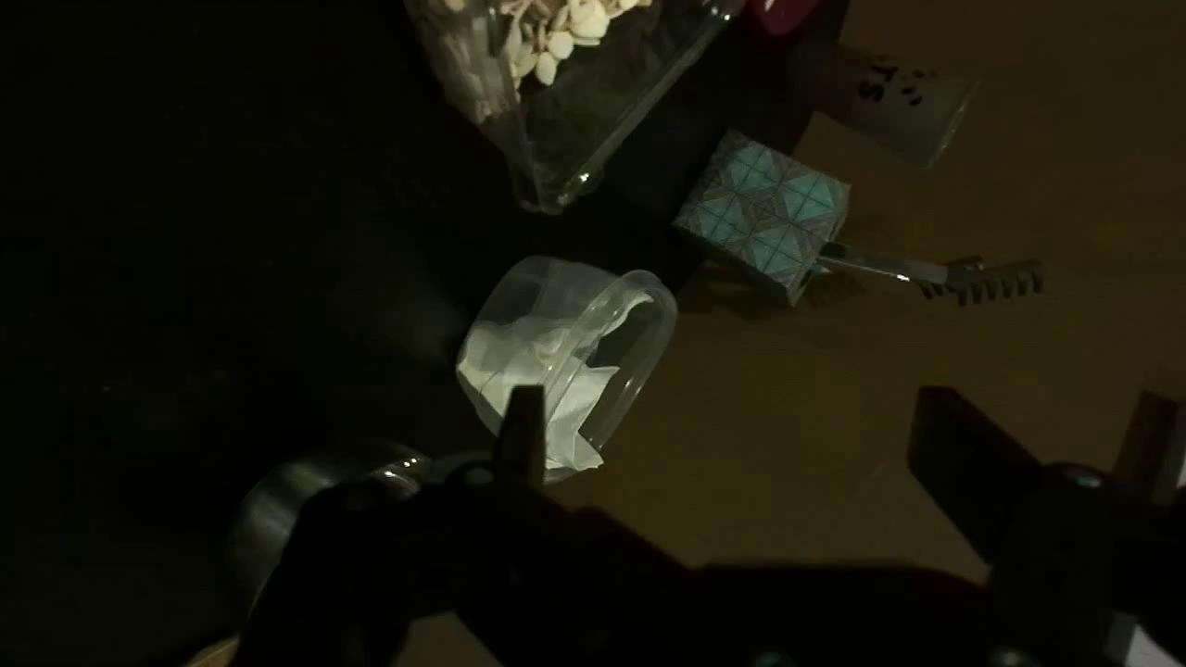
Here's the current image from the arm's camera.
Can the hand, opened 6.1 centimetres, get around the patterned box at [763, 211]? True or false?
False.

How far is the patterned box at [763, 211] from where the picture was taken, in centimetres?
62.7 centimetres.

